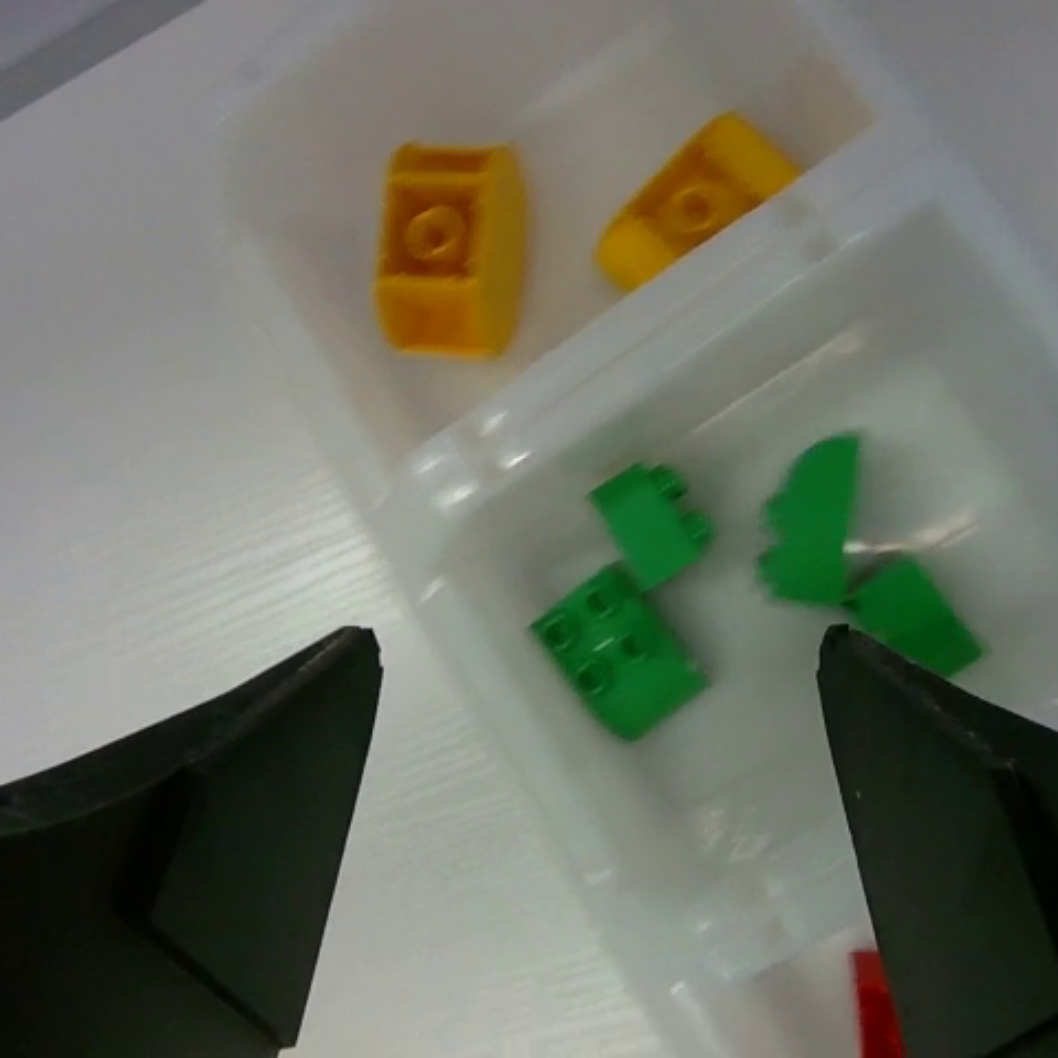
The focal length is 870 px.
### Is the green brick located at (x=609, y=640) sitting left or right of the orange lego located at (x=448, y=287) in the photo?
Right.

### Is the orange lego located at (x=448, y=287) thinner than 0.1 meters across?
Yes.

### For the orange lego located at (x=448, y=287) to reach the green brick located at (x=609, y=640), which vertical direction in the image does it need to move?
Down.

### Is the green brick located at (x=609, y=640) too wide for a parallel gripper with a 0.07 meters stroke?
No.

